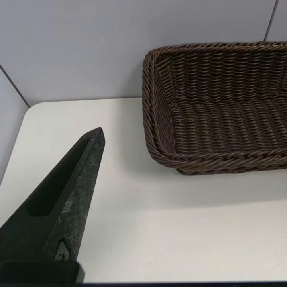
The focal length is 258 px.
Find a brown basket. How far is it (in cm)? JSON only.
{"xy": [256, 108], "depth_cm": 43.7}
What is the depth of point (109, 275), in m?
0.304
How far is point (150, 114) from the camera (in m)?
0.317
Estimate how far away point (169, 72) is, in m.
0.395
